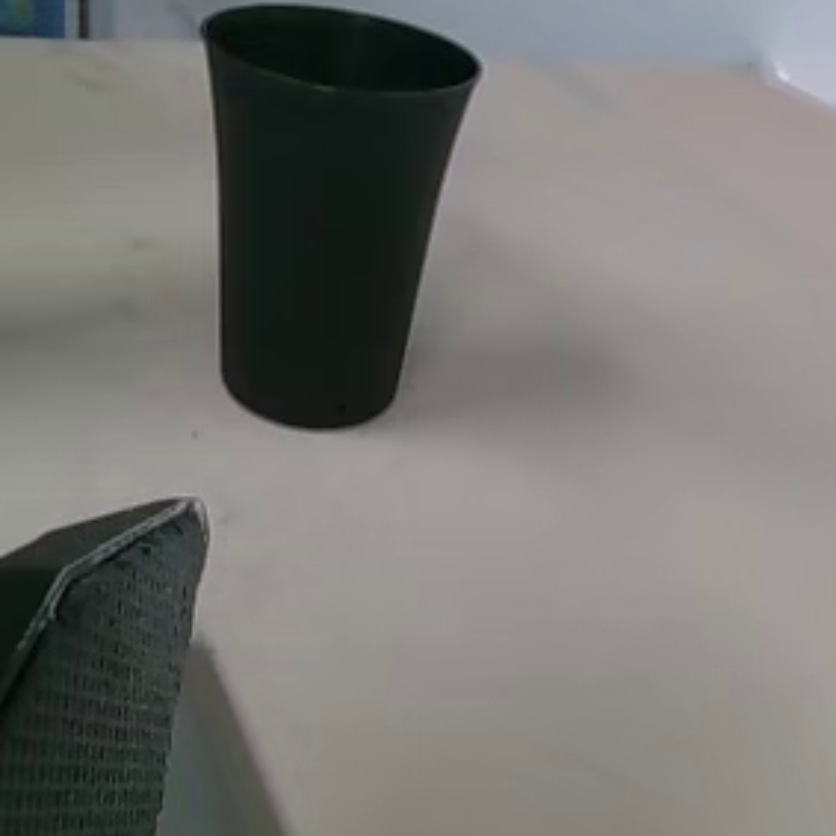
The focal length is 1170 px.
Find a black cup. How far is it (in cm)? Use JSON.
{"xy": [335, 214], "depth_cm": 30.9}
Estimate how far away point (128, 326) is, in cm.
38.5
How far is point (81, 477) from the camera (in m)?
0.318
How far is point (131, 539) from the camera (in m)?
0.088
